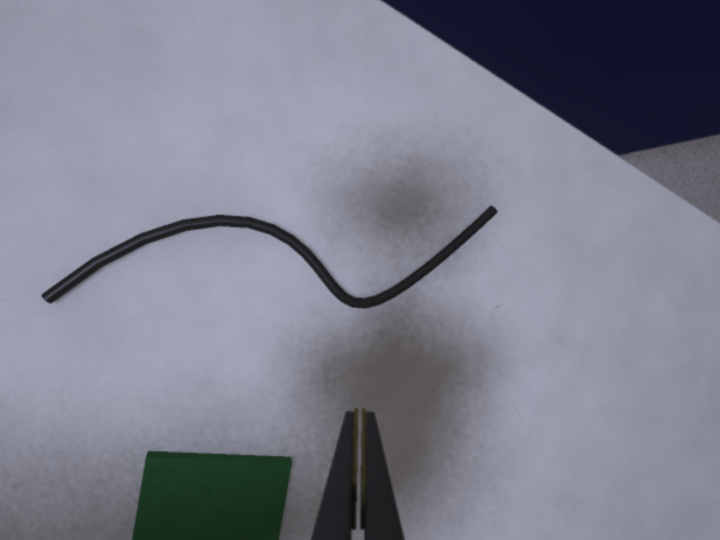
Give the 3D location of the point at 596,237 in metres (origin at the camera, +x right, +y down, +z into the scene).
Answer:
(0.170, -0.023, 0.330)

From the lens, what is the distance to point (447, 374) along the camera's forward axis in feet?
0.996

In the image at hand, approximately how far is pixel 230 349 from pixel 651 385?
31.5 cm

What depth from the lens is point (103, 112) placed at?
23.7 centimetres

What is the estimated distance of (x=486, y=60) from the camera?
885 millimetres

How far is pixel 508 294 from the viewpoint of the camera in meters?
0.312

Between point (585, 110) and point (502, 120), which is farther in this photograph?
point (585, 110)

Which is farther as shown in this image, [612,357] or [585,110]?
[585,110]

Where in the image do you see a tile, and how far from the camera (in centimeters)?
(211, 500), 25.9 centimeters

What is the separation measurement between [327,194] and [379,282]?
63mm

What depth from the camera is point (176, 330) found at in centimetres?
25.5

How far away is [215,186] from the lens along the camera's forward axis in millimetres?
255

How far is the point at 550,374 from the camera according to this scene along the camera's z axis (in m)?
0.326

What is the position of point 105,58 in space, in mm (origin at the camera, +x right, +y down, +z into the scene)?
(-131, -108, 236)

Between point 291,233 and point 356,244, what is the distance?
0.041m

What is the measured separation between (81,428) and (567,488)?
0.323 metres

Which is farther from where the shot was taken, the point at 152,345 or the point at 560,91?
the point at 560,91

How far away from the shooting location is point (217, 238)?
0.257 m
